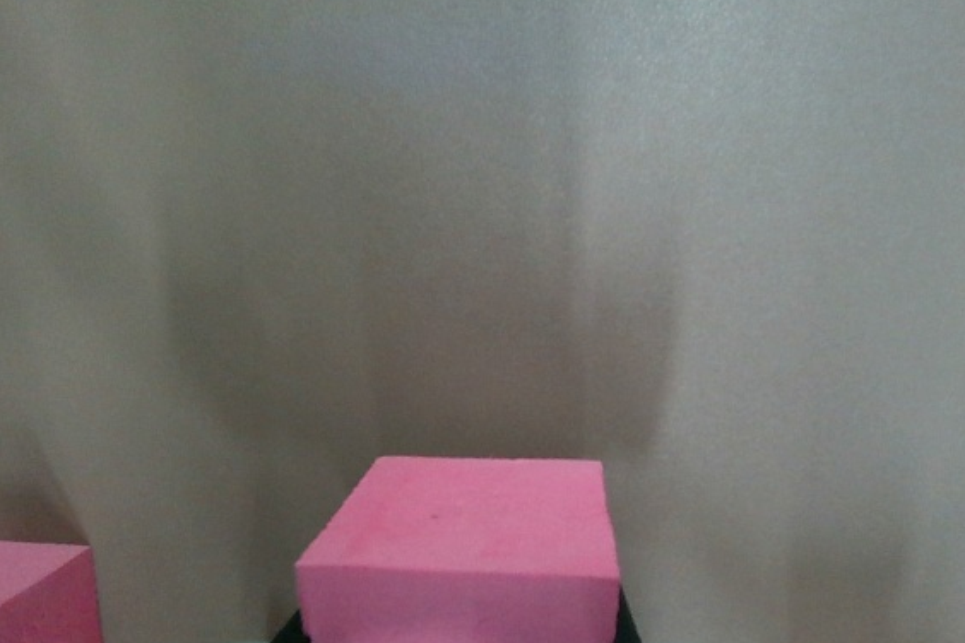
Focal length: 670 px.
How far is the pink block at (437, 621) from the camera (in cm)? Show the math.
Actual size ≈ 5.7 cm
Edge pixels: (305, 621), (615, 621)
Size in the image = 615 − 305 = 310 px
Depth = focal length × actual size ÷ size in the image = 670 × 5.7 ÷ 310 = 12.3 cm
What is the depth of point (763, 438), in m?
0.193
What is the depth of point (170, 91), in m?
0.186
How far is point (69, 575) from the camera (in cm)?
20.9
